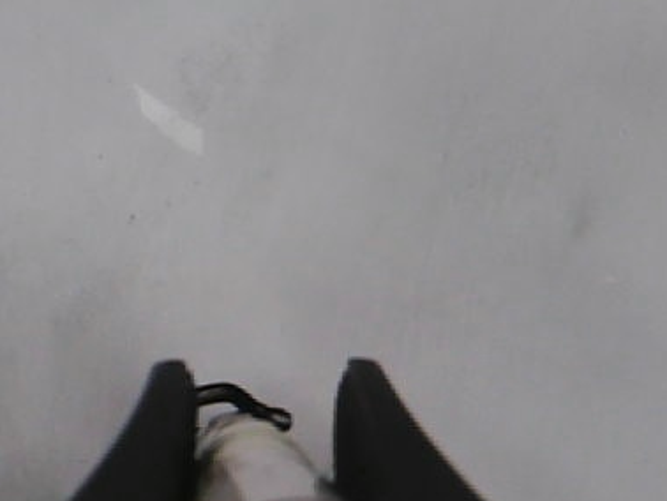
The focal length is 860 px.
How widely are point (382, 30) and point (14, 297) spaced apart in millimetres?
103

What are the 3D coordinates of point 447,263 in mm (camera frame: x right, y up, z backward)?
(21, -2, -165)

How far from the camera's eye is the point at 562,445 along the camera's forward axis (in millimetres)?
159

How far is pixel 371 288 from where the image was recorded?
0.17 metres

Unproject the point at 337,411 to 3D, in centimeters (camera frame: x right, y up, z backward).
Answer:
(0.0, -1.8, -9.8)

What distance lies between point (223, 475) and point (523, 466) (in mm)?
76

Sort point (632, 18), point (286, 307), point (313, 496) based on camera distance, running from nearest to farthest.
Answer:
point (313, 496) → point (632, 18) → point (286, 307)

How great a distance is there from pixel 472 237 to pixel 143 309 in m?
0.07

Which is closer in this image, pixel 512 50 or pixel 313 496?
pixel 313 496

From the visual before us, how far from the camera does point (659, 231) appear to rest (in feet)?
0.50

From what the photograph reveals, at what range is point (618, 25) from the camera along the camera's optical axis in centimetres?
15.5

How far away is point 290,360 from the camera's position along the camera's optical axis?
6.87 inches

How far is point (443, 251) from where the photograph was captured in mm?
165

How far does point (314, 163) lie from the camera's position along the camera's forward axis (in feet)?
0.57

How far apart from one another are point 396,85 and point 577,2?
0.116 feet

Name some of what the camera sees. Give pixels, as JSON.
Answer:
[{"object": "white marker", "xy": [253, 475]}]

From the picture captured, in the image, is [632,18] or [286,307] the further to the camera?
[286,307]

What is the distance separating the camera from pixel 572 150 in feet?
0.52
